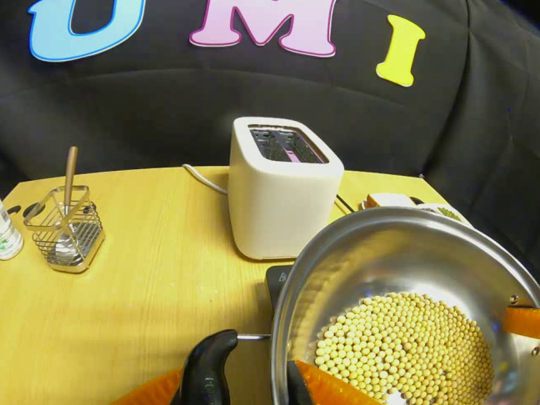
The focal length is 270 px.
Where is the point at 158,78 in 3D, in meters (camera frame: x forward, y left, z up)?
(0.549, 0.253, 0.353)

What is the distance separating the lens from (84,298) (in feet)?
0.95

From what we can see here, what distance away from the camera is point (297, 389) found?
0.292ft

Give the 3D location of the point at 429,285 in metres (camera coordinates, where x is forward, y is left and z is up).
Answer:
(0.233, -0.169, -0.089)

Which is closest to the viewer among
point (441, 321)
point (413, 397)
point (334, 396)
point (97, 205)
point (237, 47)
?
point (334, 396)

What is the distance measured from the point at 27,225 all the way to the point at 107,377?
246mm

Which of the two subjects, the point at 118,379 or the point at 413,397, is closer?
the point at 413,397

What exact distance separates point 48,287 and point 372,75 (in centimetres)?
93.0

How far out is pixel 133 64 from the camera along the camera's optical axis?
0.50 metres

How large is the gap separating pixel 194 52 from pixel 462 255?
26.39 inches

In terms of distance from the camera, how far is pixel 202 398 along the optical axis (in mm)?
83

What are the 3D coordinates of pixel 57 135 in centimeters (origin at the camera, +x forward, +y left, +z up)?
(52.1, 53.6, 23.2)

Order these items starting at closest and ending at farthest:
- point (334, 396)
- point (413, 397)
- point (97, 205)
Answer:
point (334, 396), point (413, 397), point (97, 205)

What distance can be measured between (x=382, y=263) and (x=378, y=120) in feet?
2.28

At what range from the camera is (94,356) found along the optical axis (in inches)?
8.74

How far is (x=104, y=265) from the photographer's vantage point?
0.35 meters

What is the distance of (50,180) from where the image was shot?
532mm

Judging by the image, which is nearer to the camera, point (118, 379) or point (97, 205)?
point (118, 379)

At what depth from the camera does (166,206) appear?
1.594 feet

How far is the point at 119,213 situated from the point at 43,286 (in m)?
0.21

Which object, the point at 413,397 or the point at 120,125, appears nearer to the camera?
the point at 413,397

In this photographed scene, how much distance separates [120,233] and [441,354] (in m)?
0.49

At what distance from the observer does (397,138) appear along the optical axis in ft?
2.73
